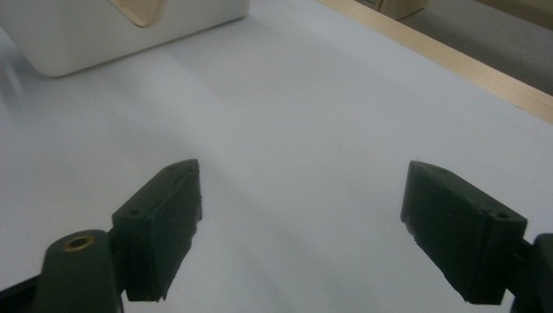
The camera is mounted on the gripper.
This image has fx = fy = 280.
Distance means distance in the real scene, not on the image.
The estimated distance from the point at (x=279, y=48) to the point at (x=260, y=120) is 124 mm.
The straight-line distance between the point at (x=39, y=213) and the point at (x=334, y=81) is 286 mm.
Seen from the camera, of the point at (x=279, y=48) and the point at (x=257, y=260) the further one is the point at (x=279, y=48).
The distance between the lens and the point at (x=39, y=213) is 203 mm.
The picture puts the point at (x=334, y=81) at a depth of 310 mm.
